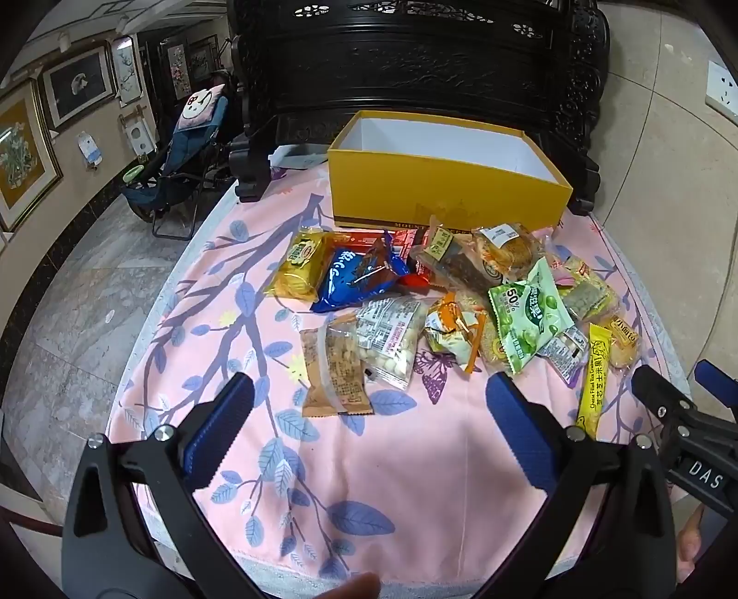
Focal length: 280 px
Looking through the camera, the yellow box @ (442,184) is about 12.5 inches away.
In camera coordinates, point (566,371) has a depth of 9.3 inches.
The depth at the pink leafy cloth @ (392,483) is 7.6 inches.
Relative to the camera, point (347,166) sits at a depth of 12.7 inches.
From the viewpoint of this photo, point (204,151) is 55.7 inches away.
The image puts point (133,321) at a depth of 44.9 inches.
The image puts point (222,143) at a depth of 63.3 inches.
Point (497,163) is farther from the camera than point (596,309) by 8.2 inches.
